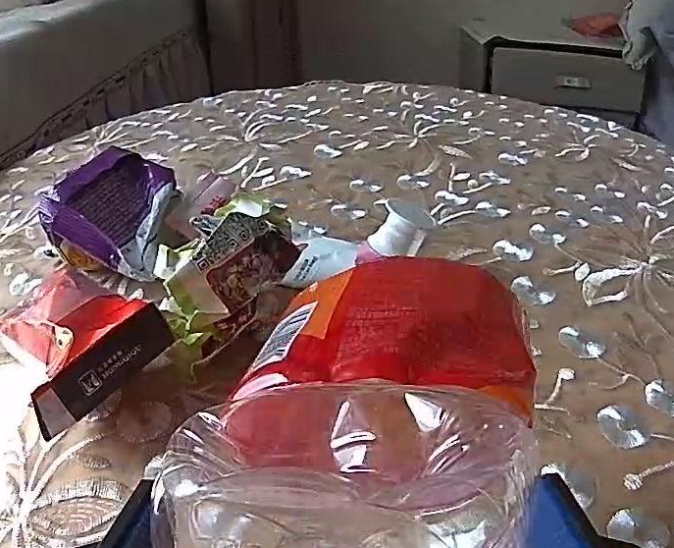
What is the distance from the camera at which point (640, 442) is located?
0.735 feet

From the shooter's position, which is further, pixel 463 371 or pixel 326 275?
pixel 326 275

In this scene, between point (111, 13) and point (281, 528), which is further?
point (111, 13)

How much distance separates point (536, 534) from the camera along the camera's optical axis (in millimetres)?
97

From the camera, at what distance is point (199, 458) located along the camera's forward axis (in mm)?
106

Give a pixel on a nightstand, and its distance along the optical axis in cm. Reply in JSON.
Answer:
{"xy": [548, 74], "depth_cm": 148.2}

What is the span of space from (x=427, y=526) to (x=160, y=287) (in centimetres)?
27.3

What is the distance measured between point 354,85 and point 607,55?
112.3cm

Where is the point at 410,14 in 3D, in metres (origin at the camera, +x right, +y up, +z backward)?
(0.228, 0.833, -1.797)

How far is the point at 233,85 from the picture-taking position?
147.5 cm

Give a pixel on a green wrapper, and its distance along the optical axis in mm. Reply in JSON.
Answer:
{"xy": [225, 255], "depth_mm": 257}

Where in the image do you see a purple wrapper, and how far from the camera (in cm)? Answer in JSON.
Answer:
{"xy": [107, 206], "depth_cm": 32.7}

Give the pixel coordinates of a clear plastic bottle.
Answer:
(352, 481)

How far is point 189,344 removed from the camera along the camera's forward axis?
0.839ft

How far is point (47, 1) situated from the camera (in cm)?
121.7

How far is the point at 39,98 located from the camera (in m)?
0.69

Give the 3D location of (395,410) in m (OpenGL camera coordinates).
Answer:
(0.011, -0.025, -0.111)

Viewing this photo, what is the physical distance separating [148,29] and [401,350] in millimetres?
1161

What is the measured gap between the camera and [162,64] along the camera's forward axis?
1165 mm

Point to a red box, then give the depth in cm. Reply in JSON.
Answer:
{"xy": [87, 344], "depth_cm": 22.6}

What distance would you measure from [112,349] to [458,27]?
72.80 inches

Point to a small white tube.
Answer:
(382, 241)

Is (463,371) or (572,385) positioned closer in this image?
(463,371)
